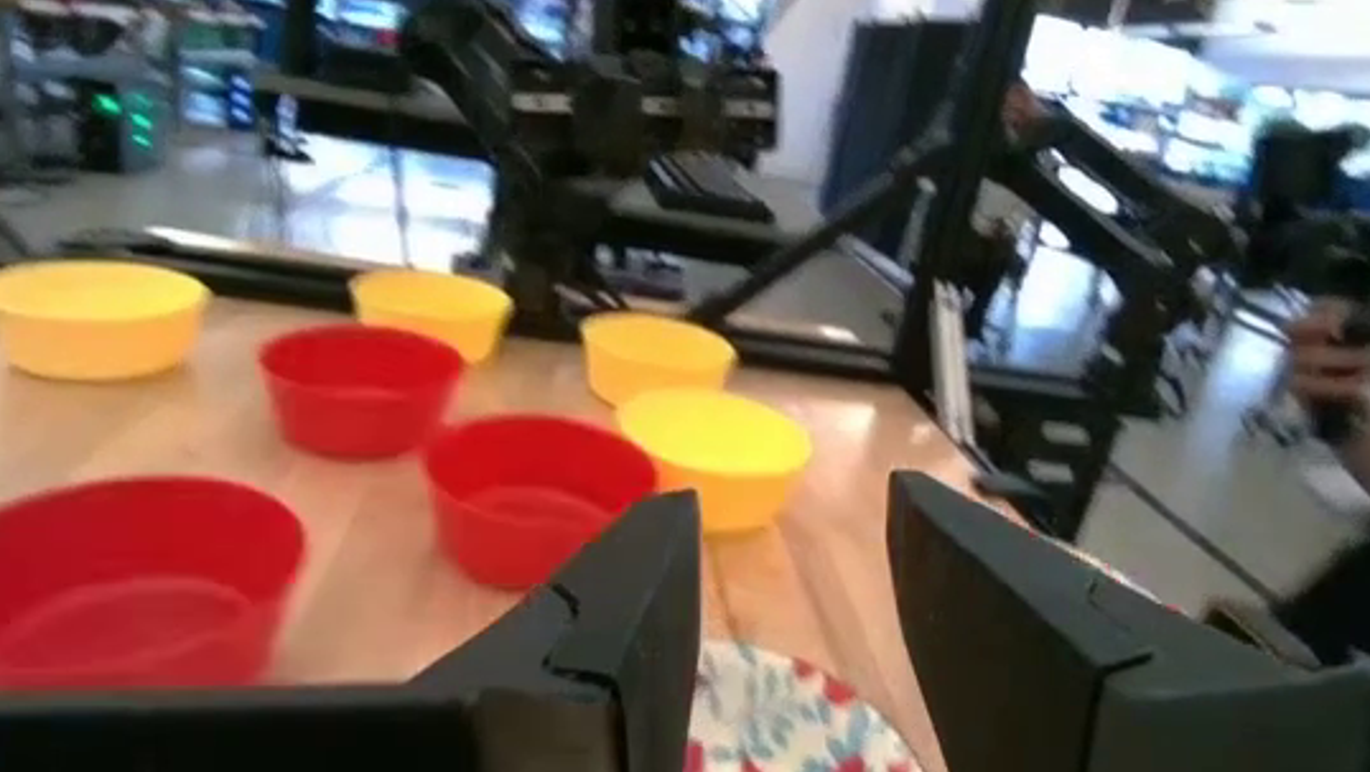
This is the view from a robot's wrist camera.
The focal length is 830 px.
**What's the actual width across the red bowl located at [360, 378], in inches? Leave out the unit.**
3.8

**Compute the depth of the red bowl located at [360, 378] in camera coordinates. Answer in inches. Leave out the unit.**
21.4

